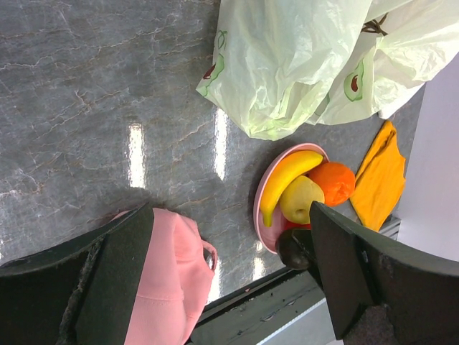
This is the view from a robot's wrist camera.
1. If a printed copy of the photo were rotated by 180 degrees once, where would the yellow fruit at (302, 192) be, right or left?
Left
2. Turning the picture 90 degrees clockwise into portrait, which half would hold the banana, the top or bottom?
Bottom
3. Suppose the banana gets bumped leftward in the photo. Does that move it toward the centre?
Yes
